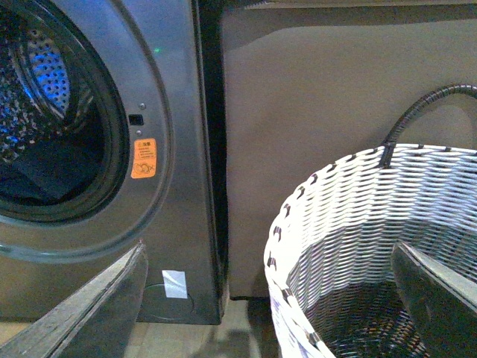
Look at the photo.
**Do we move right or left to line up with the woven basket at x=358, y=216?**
Right.

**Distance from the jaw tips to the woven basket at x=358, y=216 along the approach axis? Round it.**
26 cm.

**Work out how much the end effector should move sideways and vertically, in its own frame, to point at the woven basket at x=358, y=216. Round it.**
16 cm to the right, 18 cm down.

